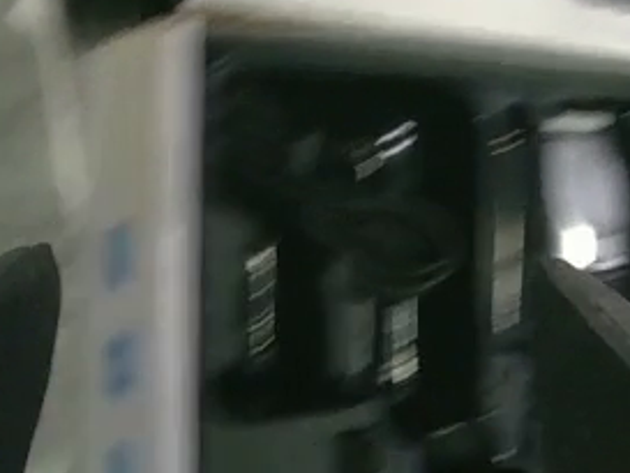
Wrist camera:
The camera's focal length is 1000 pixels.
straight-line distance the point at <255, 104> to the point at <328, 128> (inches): 1.1
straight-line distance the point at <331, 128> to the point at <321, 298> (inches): 2.0
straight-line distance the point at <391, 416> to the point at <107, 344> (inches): 3.3
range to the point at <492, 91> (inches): 12.3
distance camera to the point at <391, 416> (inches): 11.6
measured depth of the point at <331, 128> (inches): 11.4
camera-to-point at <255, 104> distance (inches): 10.7
